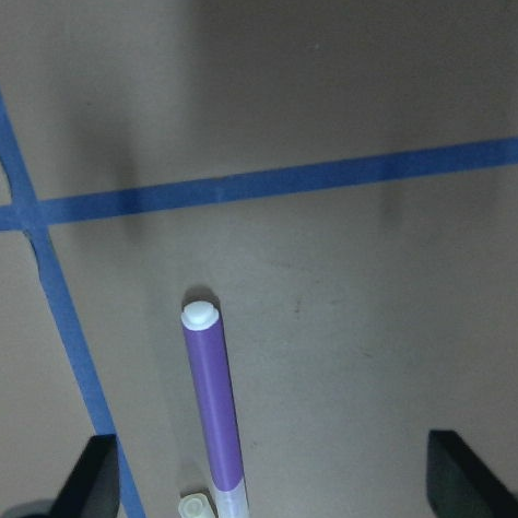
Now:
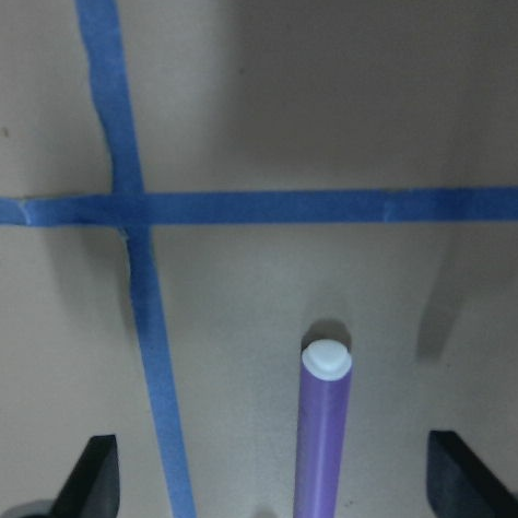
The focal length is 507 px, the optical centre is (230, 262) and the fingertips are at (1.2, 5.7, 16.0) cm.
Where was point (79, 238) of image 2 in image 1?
out of view
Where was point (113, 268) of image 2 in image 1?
[23, 263]
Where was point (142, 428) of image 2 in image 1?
[72, 398]
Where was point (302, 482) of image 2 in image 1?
[204, 423]
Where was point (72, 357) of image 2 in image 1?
[4, 343]
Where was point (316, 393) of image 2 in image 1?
[193, 342]
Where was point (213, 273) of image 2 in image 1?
[102, 258]
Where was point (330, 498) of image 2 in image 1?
[230, 434]
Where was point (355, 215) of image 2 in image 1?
[196, 200]
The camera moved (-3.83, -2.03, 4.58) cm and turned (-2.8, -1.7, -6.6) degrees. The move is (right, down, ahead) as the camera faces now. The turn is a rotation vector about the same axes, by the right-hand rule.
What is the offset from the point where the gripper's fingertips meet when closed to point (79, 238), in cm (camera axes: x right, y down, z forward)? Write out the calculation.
Same point in image 1: out of view, so can't triangulate
Estimated depth ≈ 15.2 cm
Right of the camera = (x - centre x) × depth / focal length = (79 - 230) × 15.2 / 507 = -4.5 cm
Down from the camera = (y - centre y) × depth / focal length = (238 - 262) × 15.2 / 507 = -0.7 cm
Offset = (right, down, depth) - fingertips = (-4.5, -0.7, 15.2) - (1.2, 5.7, 16.0) = (-5.7, -6.4, -0.8) cm
Between the fingers? no
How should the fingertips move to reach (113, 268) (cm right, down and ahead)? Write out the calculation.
Same point in image 1: (23, 263)
Lens distortion: small
With the camera's turn undone = (23, 263) rotated by (2.8, 1.7, 6.6) degrees = (43, 216)
Parallax in x = 43 - 113 = -70 px
Pixels from centre = 43 - 230 = -187 px
Depth = (focal length × move right - pixels from centre × move ahead) / parallax = (507 × (-3.83) - (-187) × 4.58) / (-70) = (-1941.81 - (-856.46)) / (-70) = -1085.35 / (-70) = 15.5 cm
Right of the camera = (x - centre x) × depth / focal length = (113 - 230) × 15.5 / 507 = -3.6 cm
Down from the camera = (y - centre y) × depth / focal length = (268 - 262) × 15.5 / 507 = 0.2 cm
Offset = (right, down, depth) - fingertips = (-3.6, 0.2, 15.5) - (1.2, 5.7, 16.0) = (-4.8, -5.5, -0.5) cm
Between the fingers? no
